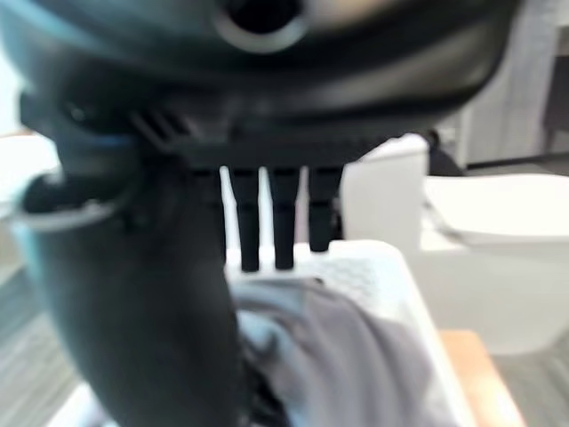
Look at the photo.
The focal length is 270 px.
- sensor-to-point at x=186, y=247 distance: 67 mm
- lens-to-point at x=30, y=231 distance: 51 mm
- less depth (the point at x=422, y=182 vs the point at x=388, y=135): The point at x=388, y=135
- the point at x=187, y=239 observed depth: 67 mm
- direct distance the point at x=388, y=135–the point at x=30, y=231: 77 mm
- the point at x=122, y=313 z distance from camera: 61 mm
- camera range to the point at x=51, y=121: 51 mm
